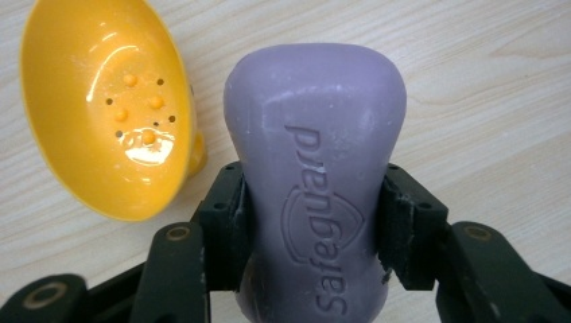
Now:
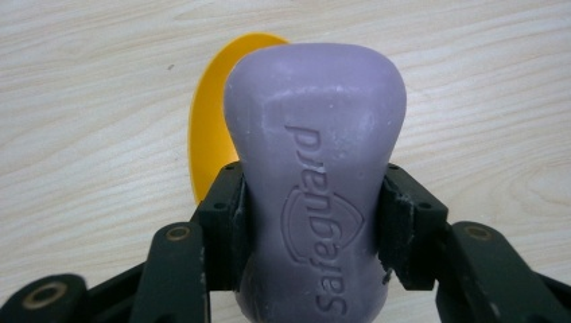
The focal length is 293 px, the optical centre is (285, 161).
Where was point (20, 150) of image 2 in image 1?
out of view
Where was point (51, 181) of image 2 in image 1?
out of view
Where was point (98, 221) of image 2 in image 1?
out of view
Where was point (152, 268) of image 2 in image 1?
on the gripper
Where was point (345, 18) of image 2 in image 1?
out of view
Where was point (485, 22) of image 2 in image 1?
out of view
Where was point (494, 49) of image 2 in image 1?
out of view
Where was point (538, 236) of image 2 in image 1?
[416, 138]
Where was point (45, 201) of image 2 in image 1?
out of view
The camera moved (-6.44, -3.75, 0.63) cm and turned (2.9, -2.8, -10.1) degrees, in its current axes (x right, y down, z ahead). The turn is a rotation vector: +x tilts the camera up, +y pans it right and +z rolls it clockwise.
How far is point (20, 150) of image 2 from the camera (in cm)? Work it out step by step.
Match in image 1: out of view, so can't triangulate
Depth by eye ≈ 19.4 cm
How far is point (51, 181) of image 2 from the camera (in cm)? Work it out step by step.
Match in image 1: out of view, so can't triangulate
Depth by eye ≈ 19.2 cm
